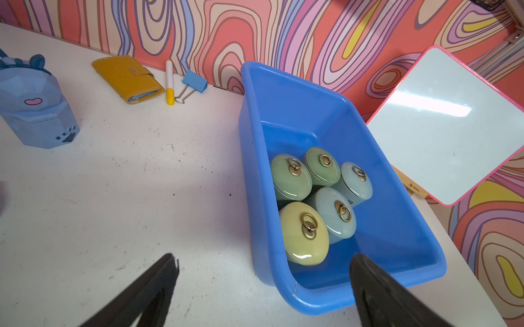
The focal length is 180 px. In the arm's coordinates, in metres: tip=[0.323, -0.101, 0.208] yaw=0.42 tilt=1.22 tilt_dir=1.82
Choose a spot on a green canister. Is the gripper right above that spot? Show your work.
Green canister: at (292, 178)
Going straight down, the gripper lands at: (199, 303)
Error right in the image: about 0.093 m
Error up in the image: about 0.141 m
Image right, in the arm's axes = (cos(yaw), sin(yaw)) = (cos(0.42), sin(0.42)) = (0.913, 0.408)
Image up, in the arm's axes = (-sin(yaw), cos(yaw)) = (-0.408, 0.913)
Move = error right * image right + error up * image up = 0.093 * (0.913, 0.408) + 0.141 * (-0.408, 0.913) = (0.027, 0.167) m
Goal = tip + move = (0.323, -0.101) + (0.027, 0.167) = (0.350, 0.066) m
Distance to move = sqrt(0.027^2 + 0.167^2) = 0.169 m
Lined up (within 0.02 m)? 0.169 >= 0.02, so no
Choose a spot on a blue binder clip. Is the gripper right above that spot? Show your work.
Blue binder clip: at (193, 81)
Going straight down, the gripper lands at: (199, 303)
Error right in the image: about -0.105 m
Error up in the image: about 0.397 m
Image right, in the arm's axes = (cos(yaw), sin(yaw)) = (cos(0.42), sin(0.42)) = (0.913, 0.408)
Image up, in the arm's axes = (-sin(yaw), cos(yaw)) = (-0.408, 0.913)
Move = error right * image right + error up * image up = -0.105 * (0.913, 0.408) + 0.397 * (-0.408, 0.913) = (-0.258, 0.320) m
Goal = tip + move = (0.323, -0.101) + (-0.258, 0.320) = (0.065, 0.219) m
Distance to move = sqrt((-0.258)^2 + 0.320^2) = 0.411 m
Lined up (within 0.02 m)? 0.411 >= 0.02, so no
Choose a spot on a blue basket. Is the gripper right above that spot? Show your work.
Blue basket: at (295, 116)
Going straight down, the gripper lands at: (199, 303)
Error right in the image: about 0.157 m
Error up in the image: about 0.377 m
Image right, in the arm's axes = (cos(yaw), sin(yaw)) = (cos(0.42), sin(0.42)) = (0.913, 0.408)
Image up, in the arm's axes = (-sin(yaw), cos(yaw)) = (-0.408, 0.913)
Move = error right * image right + error up * image up = 0.157 * (0.913, 0.408) + 0.377 * (-0.408, 0.913) = (-0.010, 0.408) m
Goal = tip + move = (0.323, -0.101) + (-0.010, 0.408) = (0.313, 0.307) m
Distance to move = sqrt((-0.010)^2 + 0.408^2) = 0.408 m
Lined up (within 0.02 m)? 0.408 >= 0.02, so no
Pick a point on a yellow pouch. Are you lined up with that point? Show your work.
Yellow pouch: at (121, 69)
Going straight down, the gripper lands at: (199, 303)
Error right in the image: about -0.228 m
Error up in the image: about 0.333 m
Image right, in the arm's axes = (cos(yaw), sin(yaw)) = (cos(0.42), sin(0.42)) = (0.913, 0.408)
Image up, in the arm's axes = (-sin(yaw), cos(yaw)) = (-0.408, 0.913)
Move = error right * image right + error up * image up = -0.228 * (0.913, 0.408) + 0.333 * (-0.408, 0.913) = (-0.344, 0.211) m
Goal = tip + move = (0.323, -0.101) + (-0.344, 0.211) = (-0.021, 0.110) m
Distance to move = sqrt((-0.344)^2 + 0.211^2) = 0.404 m
Lined up (within 0.02 m)? 0.404 >= 0.02, so no
